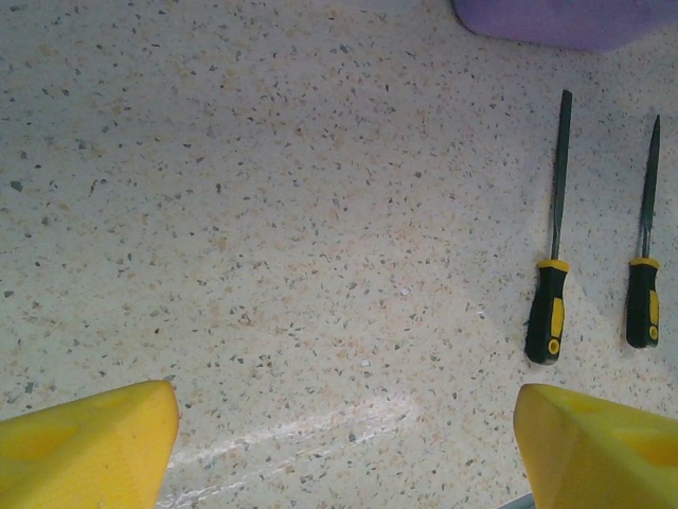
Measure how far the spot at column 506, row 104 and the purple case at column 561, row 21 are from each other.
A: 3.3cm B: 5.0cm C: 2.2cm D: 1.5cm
B
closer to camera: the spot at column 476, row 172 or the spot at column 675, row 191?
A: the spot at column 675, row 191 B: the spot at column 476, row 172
B
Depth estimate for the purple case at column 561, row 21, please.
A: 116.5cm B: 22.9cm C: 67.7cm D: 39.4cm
B
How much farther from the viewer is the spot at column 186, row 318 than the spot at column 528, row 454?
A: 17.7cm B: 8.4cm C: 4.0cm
B
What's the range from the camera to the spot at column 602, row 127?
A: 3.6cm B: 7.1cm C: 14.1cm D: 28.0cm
D
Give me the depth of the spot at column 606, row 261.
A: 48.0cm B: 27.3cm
B
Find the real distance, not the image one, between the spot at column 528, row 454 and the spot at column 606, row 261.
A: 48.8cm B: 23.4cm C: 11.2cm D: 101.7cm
B
